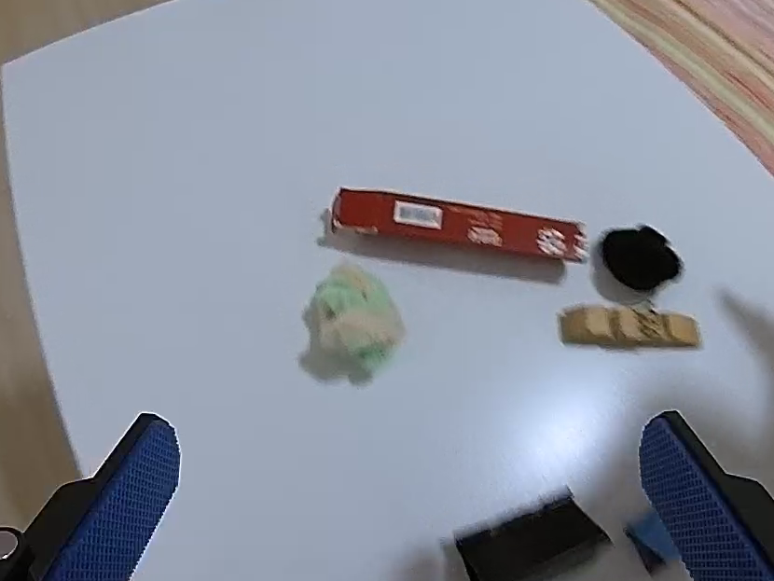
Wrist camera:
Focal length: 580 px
To bring the black ball toward the red wrapper, should the gripper drag it rightward in the image?
=> no
In the camera image, which way does the gripper travel when it goes straight from the red wrapper over to the black ball: right or left?
=> right
If y grows downward from the top of the photo, does the black brick near x=529, y=547 have a bigger y than the crumpled green-white wad?
=> yes
If a zoomed-in crop is centered on the black brick near x=529, y=547 and I want it on the crumpled green-white wad instead, which way do I slide the crop, right or left?
=> left
Would a robot that believes the black brick near x=529, y=547 is further right than the crumpled green-white wad in this view be mistaken?
=> no
